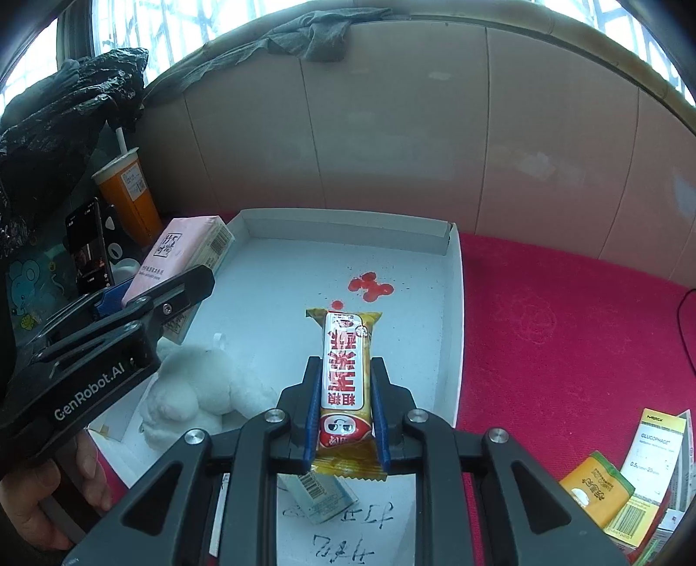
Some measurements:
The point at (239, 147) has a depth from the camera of 31.1 centimeters.
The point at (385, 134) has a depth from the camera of 25.2 centimeters.
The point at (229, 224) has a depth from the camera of 29.2 centimeters.
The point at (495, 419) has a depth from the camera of 15.2 centimeters.
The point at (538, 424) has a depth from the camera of 13.9 centimeters.
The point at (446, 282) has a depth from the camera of 23.9 centimeters.
